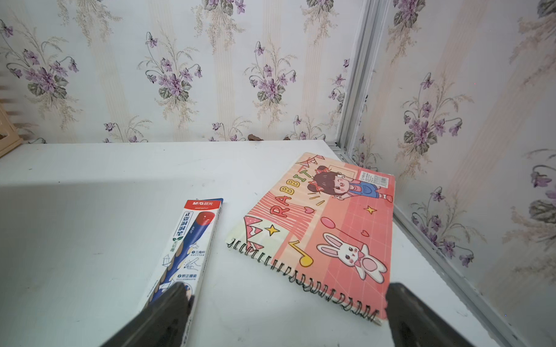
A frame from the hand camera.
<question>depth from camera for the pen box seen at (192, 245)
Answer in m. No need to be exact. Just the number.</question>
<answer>0.24</answer>
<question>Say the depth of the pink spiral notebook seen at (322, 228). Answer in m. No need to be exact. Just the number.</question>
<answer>0.28</answer>
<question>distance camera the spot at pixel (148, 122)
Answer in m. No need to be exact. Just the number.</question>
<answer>0.49</answer>
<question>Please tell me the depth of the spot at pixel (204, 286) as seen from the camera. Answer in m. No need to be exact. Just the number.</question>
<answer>0.22</answer>
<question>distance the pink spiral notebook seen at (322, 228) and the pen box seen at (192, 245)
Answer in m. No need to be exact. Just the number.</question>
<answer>0.17</answer>
